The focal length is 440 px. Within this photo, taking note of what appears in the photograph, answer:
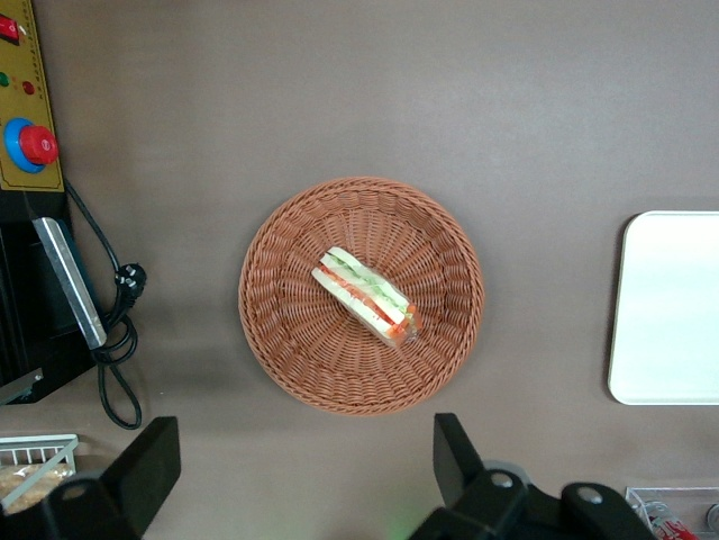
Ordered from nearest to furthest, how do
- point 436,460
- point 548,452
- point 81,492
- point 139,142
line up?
1. point 81,492
2. point 436,460
3. point 139,142
4. point 548,452

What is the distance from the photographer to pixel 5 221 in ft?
1.438

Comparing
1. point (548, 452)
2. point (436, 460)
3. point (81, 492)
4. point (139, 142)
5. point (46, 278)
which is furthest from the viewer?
point (548, 452)

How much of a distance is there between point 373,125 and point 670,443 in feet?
1.995

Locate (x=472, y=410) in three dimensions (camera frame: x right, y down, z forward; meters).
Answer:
(0.154, 0.188, 0.608)

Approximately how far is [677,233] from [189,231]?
63.5 centimetres

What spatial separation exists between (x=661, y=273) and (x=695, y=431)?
0.241m

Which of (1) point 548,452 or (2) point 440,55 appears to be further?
(1) point 548,452

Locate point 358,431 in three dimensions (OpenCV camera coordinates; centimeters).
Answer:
(-0.5, 21.9, 61.2)

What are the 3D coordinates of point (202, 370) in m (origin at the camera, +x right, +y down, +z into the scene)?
(-0.218, 0.130, 0.594)

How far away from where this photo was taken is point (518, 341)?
1.941ft

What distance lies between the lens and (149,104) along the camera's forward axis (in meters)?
0.535

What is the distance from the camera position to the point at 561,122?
0.542m

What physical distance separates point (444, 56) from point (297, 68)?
0.180 metres

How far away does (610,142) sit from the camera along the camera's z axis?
0.547 m

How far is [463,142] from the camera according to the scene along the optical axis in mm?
545

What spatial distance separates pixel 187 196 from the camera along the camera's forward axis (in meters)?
0.554

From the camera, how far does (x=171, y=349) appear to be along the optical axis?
588 mm

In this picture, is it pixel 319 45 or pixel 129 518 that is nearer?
pixel 129 518

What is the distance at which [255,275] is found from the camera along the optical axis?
0.521 meters

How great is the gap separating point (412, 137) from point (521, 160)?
14.1 centimetres

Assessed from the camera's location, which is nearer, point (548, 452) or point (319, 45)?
point (319, 45)

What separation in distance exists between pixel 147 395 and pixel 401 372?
0.352 metres
